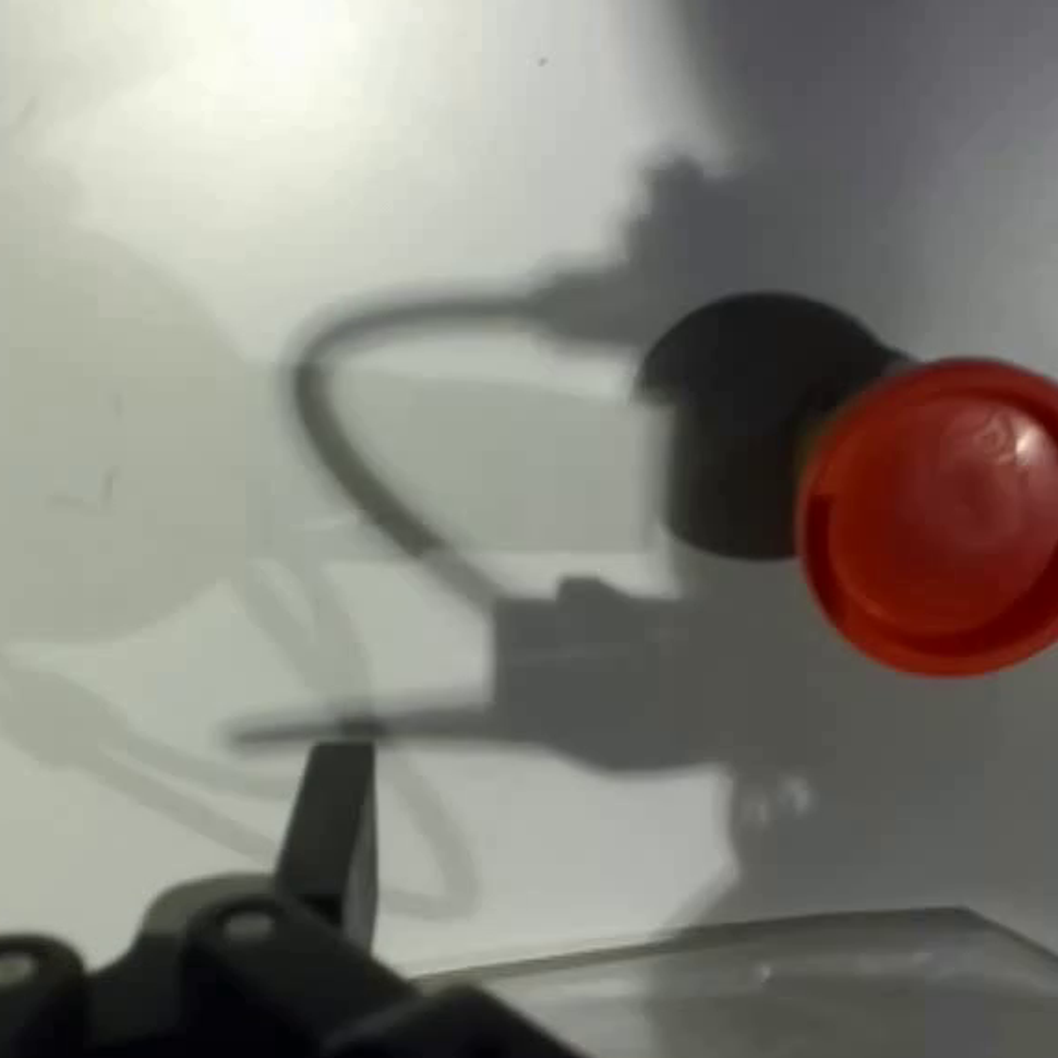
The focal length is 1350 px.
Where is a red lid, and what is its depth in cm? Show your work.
Location: (962, 503)
Endpoints: (909, 372), (1016, 661)
Apparent size = √((1016 − 909)² + (661 − 372)²) = 308 px
Real size ≈ 5.1 cm
Depth = focal length × real size ÷ apparent size = 1350 × 5.1 ÷ 308 = 22.4 cm
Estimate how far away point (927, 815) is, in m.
0.29
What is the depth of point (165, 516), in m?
0.28
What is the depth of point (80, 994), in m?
0.11
